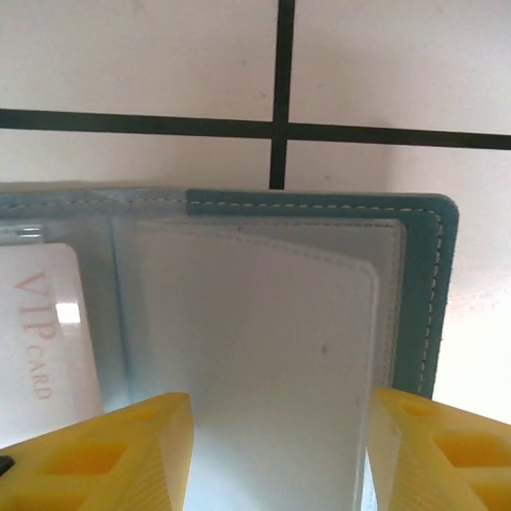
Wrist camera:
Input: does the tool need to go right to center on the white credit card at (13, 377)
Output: No
